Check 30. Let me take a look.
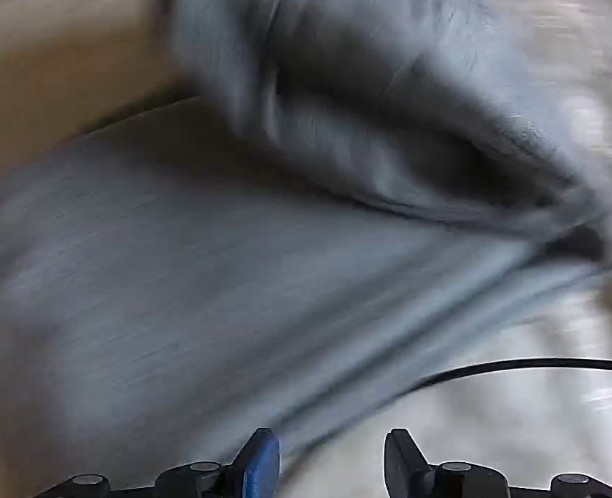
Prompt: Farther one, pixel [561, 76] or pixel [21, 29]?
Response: pixel [561, 76]

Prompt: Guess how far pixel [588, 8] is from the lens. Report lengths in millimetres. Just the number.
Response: 403

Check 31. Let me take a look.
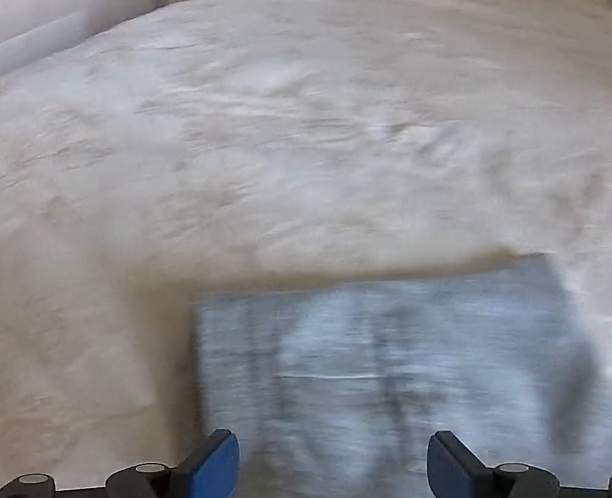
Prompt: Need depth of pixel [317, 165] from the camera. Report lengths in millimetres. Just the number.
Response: 495

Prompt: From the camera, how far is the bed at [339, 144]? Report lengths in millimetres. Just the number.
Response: 530

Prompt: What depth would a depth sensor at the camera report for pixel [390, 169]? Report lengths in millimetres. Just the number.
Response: 506

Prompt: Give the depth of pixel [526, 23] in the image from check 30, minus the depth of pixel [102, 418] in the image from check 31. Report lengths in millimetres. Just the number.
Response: 106

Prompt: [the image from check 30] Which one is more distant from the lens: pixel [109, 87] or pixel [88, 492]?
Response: pixel [109, 87]

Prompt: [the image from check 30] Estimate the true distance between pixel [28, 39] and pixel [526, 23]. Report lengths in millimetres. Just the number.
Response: 364

